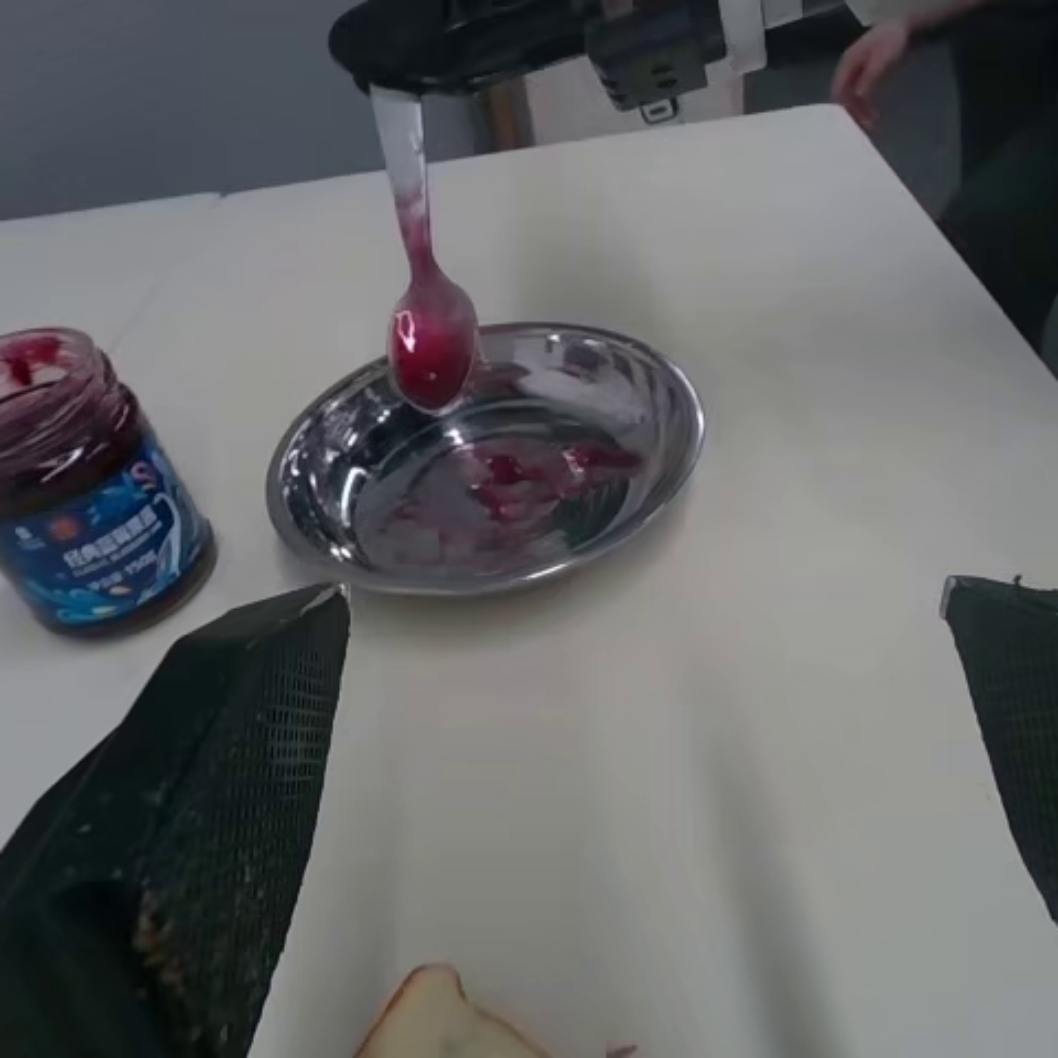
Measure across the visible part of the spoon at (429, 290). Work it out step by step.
Real span ≈ 8.9 cm
Endpoints: (416, 97), (438, 411)
Span in pixels = √((438 − 416)² + (411 − 97)²) = 315 px
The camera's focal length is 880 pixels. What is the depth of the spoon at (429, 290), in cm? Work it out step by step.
Distance from the camera = focal length × real span / span in pixels = 880 × 8.9 / 315 = 24.9 cm
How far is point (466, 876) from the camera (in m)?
0.194
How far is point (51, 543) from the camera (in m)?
0.237
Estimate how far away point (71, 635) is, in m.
0.266
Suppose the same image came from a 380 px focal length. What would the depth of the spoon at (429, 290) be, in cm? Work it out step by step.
Distance from the camera = focal length × real span / span in pixels = 380 × 8.9 / 315 = 10.7 cm
